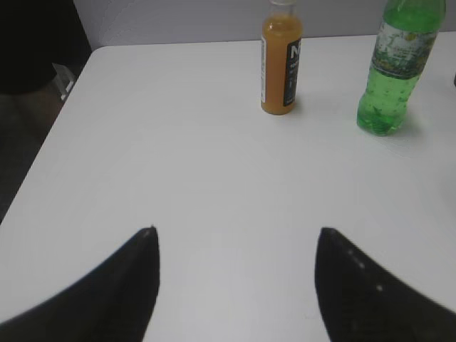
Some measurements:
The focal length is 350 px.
<question>would 40 cm of forward travel leave the gripper short of the sprite bottle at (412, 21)</question>
<answer>no</answer>
<question>Relative to where the hand is now, is the sprite bottle left or right?</question>
<answer>right</answer>
<question>Vertical offset of the sprite bottle w.r.t. gripper axis, tool frame. Measure in cm.</question>
<answer>8.0 cm up</answer>
